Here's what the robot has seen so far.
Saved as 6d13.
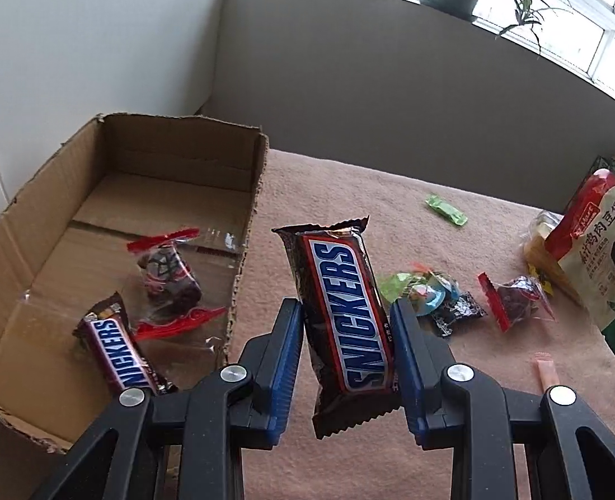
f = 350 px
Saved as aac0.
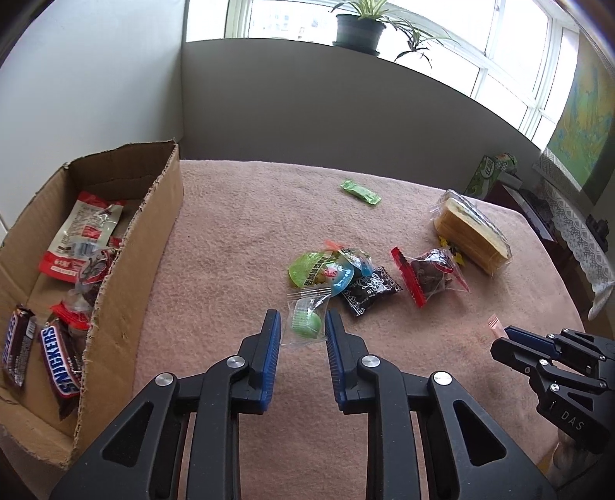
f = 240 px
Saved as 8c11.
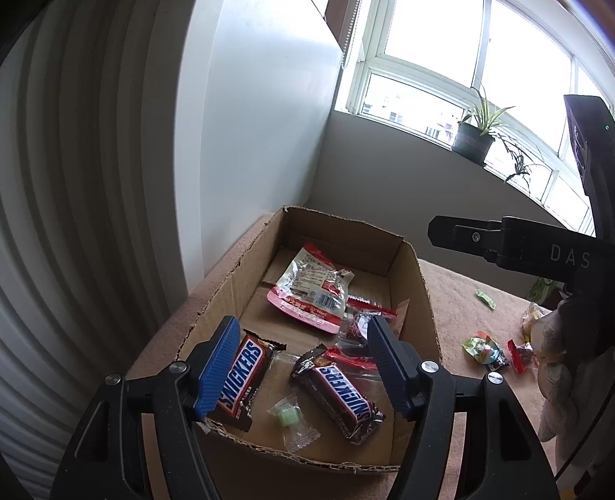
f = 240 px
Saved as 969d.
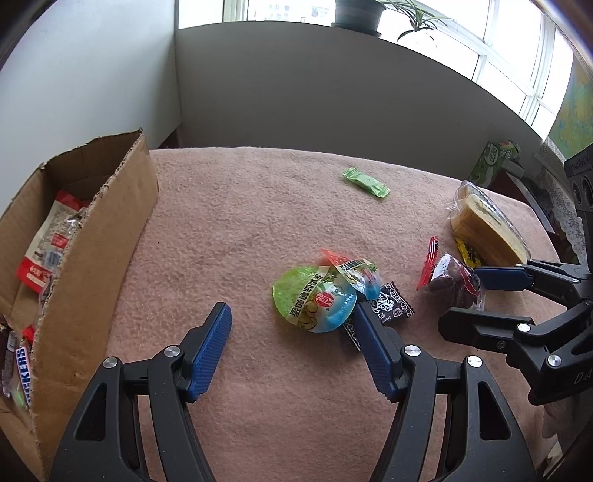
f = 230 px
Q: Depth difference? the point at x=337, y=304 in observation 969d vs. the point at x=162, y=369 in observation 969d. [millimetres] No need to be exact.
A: The distance from the camera to the point at x=337, y=304 in observation 969d minus the distance to the point at x=162, y=369 in observation 969d comes out to 53 mm.
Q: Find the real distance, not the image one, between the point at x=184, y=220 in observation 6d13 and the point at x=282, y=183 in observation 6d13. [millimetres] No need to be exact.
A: The real-world distance between the point at x=184, y=220 in observation 6d13 and the point at x=282, y=183 in observation 6d13 is approximately 109 mm.
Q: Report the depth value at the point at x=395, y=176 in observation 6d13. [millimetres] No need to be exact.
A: Looking through the camera, the point at x=395, y=176 in observation 6d13 is about 381 mm away.
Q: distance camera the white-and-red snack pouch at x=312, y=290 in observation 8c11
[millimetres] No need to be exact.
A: The depth of the white-and-red snack pouch at x=312, y=290 in observation 8c11 is 247 mm.
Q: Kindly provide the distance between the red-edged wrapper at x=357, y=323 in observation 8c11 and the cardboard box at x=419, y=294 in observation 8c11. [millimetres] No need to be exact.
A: The red-edged wrapper at x=357, y=323 in observation 8c11 and the cardboard box at x=419, y=294 in observation 8c11 are 72 mm apart.
